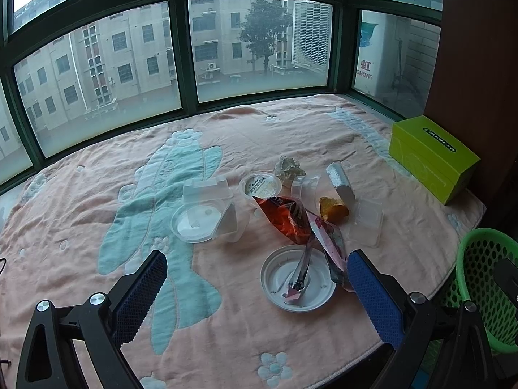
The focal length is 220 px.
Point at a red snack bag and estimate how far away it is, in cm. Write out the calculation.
Position in the image: (286, 214)
Edge pixels: (274, 226), (297, 200)
Apparent size = √((297 − 274)² + (226 − 200)²) = 35 px
True size ≈ 4.8 cm
Depth = focal length × true size ÷ apparent size = 220 × 4.8 ÷ 35 = 30.2 cm
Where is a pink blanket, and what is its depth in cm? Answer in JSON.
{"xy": [212, 346], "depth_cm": 20.6}
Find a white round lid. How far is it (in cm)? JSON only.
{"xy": [278, 267], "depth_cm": 28.1}
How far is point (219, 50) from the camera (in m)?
0.610
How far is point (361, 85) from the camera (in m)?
0.982
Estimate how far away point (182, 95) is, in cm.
64.1
